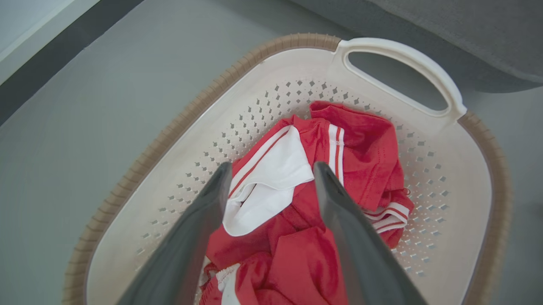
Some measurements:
Depth to point column 468, row 33, please. (Unit: cm)
21.2 cm

In terms of depth, which comes first from the camera: point column 69, row 148 or point column 466, row 288?
point column 466, row 288

If I'm looking through this camera, how far away is point column 440, row 286, in cm?
14.4 cm

